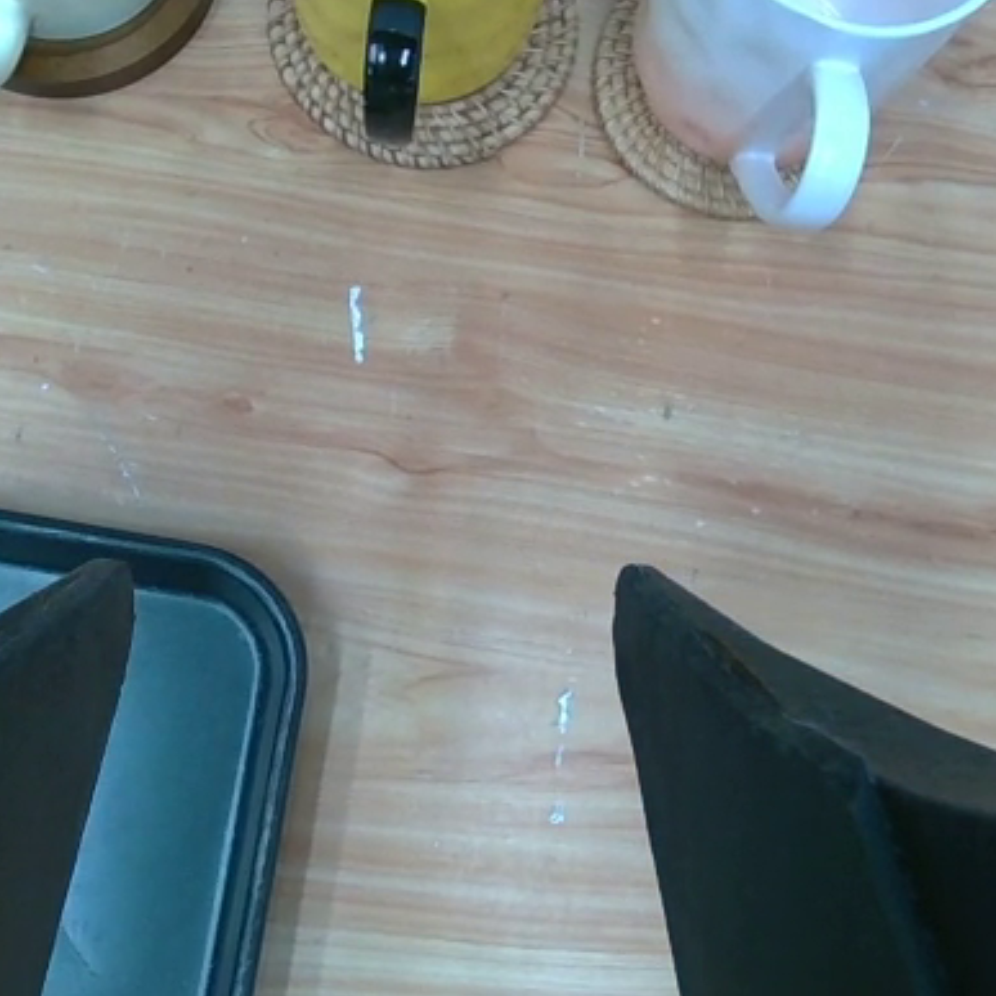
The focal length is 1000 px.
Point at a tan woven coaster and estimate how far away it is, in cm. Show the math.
Position in the image: (691, 181)
Edges: (606, 22), (697, 210)
Size in pixels = √((697 - 606)² + (210 - 22)²) = 209 px
Real size ≈ 7.5 cm
Depth = focal length · real size / size in pixels = 1000 · 7.5 / 209 = 35.9 cm
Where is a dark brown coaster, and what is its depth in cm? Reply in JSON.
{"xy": [96, 65], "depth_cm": 33.3}
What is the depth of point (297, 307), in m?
0.335
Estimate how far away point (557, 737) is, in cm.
31.6
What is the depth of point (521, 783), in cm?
31.4
